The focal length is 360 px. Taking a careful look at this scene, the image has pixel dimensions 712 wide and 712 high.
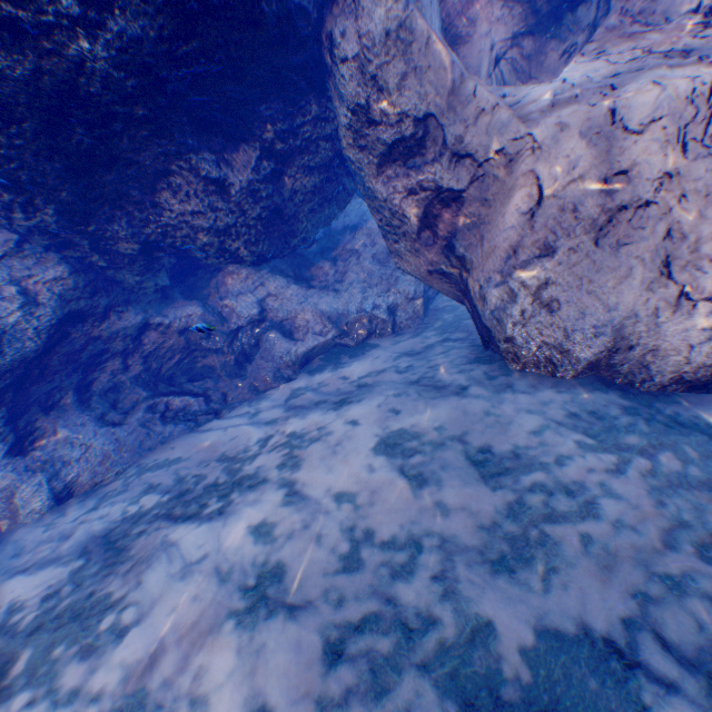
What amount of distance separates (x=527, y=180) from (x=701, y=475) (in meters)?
3.10

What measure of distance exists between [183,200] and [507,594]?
17.0 feet

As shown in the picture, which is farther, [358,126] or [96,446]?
[96,446]

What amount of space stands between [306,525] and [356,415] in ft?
4.68

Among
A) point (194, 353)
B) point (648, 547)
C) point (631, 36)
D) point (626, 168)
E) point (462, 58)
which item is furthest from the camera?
point (194, 353)

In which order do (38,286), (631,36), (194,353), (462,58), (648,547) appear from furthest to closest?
1. (194,353)
2. (462,58)
3. (38,286)
4. (631,36)
5. (648,547)

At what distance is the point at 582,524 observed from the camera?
8.30 feet

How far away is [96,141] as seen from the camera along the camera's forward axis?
11.7 feet

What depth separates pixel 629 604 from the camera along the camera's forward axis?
213cm

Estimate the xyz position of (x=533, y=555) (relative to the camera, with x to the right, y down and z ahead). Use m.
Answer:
(1.18, 1.33, 2.37)

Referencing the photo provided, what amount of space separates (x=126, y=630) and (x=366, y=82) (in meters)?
5.32

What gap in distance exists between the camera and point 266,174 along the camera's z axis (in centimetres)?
480

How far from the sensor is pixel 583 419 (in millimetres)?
3318

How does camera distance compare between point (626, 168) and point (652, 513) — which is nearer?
point (652, 513)

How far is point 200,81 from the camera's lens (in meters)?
3.70

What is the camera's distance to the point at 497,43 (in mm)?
4762

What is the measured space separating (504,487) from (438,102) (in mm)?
4026

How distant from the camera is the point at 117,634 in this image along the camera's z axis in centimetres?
234

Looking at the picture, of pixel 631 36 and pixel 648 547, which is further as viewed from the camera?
pixel 631 36

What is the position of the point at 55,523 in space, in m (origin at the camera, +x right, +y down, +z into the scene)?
(-3.44, 1.91, 4.07)

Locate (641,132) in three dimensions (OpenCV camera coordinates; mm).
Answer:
(2550, -1993, 3182)

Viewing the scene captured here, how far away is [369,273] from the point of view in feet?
22.6

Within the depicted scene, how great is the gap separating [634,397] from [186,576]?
4.29m
